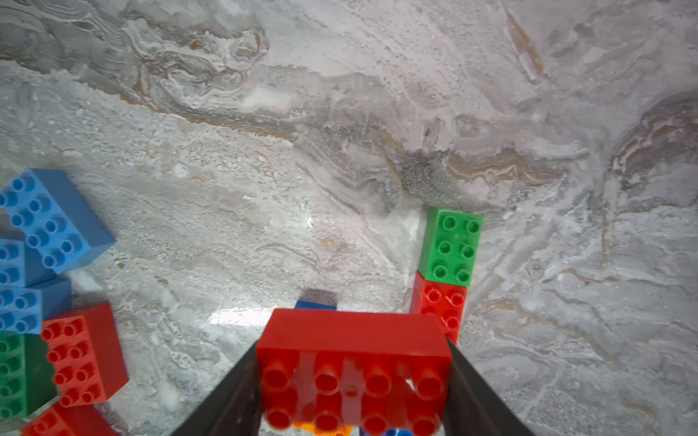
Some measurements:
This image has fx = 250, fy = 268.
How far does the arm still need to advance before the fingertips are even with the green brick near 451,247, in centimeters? Approx. 7.4 cm.
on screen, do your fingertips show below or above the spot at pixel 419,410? Above.
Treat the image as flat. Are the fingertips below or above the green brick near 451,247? Below.
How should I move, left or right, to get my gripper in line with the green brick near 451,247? Right.
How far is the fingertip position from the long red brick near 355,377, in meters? Approx. 0.019 m.
